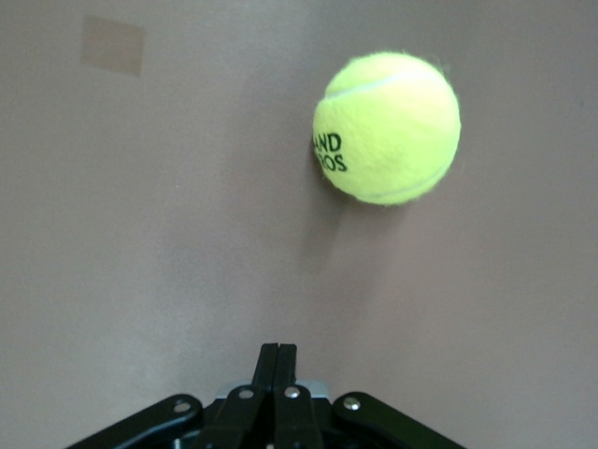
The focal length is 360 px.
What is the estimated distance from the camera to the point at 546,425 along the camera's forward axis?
232 millimetres

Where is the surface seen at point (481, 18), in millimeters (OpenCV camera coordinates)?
(87, -102, 174)

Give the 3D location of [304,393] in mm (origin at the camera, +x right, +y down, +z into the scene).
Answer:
(1, 54, 117)

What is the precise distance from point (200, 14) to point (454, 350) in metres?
0.229

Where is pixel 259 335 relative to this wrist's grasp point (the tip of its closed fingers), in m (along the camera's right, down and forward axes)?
(-0.014, -0.001, 0.043)

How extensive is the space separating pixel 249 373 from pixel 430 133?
164mm

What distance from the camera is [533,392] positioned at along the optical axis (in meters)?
0.228

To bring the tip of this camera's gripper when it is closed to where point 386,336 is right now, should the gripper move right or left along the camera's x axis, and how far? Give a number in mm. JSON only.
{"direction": "right", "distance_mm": 60}

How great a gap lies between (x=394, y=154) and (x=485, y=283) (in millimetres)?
121

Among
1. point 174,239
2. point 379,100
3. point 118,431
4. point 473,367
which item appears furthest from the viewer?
point 473,367

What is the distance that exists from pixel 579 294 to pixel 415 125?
6.65 inches

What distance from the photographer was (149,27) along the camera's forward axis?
0.164 m

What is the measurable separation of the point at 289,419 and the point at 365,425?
21 mm

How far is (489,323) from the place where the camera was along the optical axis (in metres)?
0.217

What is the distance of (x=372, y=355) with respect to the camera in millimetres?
216

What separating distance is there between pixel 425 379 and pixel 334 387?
0.186ft

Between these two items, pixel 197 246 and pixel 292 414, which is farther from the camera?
pixel 197 246

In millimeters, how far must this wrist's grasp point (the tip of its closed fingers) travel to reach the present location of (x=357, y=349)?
67

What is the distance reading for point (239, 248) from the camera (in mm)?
198

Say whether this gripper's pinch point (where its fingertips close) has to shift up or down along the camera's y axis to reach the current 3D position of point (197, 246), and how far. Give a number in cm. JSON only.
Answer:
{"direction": "up", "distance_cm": 5.3}

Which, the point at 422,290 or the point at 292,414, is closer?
the point at 292,414

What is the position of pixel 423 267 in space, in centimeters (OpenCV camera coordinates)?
(7.0, 2.3, 20.7)

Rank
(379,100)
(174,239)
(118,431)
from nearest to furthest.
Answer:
(118,431) → (379,100) → (174,239)

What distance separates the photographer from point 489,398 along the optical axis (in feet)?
0.746

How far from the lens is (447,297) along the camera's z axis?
21.2 cm

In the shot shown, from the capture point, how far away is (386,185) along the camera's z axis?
14.5cm
